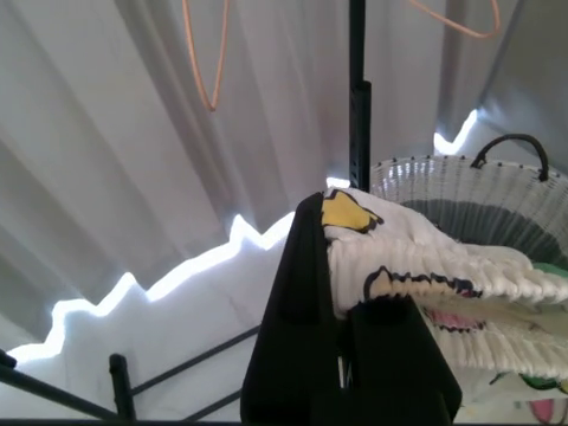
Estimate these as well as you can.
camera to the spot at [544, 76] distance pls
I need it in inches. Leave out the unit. 48.7
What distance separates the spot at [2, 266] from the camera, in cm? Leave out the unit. 104.8
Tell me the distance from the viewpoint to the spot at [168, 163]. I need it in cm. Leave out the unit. 102.7
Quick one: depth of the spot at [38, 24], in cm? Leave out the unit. 71.9
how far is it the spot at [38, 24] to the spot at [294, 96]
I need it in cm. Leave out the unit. 57.1
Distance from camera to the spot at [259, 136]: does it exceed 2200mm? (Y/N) N
